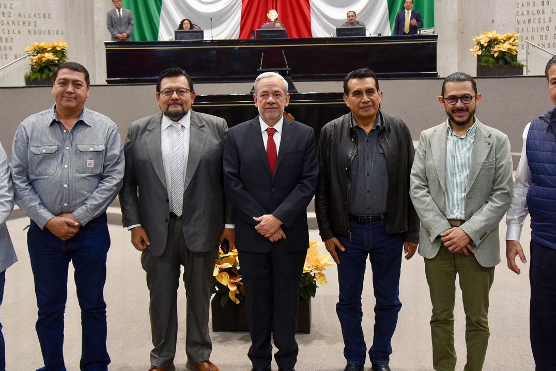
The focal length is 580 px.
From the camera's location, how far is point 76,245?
275 centimetres

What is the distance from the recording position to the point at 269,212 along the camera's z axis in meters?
2.78

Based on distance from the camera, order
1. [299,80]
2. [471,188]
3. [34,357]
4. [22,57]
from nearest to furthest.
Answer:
1. [471,188]
2. [34,357]
3. [299,80]
4. [22,57]

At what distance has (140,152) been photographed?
287cm

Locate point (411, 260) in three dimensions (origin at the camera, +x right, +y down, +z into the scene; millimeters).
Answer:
(1174, 654, 5093)

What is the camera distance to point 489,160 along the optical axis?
8.46 feet

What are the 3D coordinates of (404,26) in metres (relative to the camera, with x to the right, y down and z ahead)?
(2.16, -2.73, 9.81)

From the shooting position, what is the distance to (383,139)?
2.79 meters

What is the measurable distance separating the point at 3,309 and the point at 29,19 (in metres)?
8.03

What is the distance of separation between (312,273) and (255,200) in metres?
0.89

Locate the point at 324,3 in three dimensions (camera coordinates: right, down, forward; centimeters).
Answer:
(87, -339, 1068)

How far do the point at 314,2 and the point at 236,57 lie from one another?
3512 mm

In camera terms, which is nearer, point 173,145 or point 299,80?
point 173,145

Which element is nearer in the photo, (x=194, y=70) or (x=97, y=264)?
(x=97, y=264)

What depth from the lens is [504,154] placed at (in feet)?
8.52

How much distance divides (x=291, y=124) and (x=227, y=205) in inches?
20.8

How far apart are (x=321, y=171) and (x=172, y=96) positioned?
83 cm

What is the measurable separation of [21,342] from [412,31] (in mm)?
8017

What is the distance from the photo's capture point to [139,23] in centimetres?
1060

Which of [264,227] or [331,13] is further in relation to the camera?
[331,13]

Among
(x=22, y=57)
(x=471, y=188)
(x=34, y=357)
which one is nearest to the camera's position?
(x=471, y=188)

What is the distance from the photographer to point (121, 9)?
9916mm

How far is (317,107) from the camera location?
5.95 m
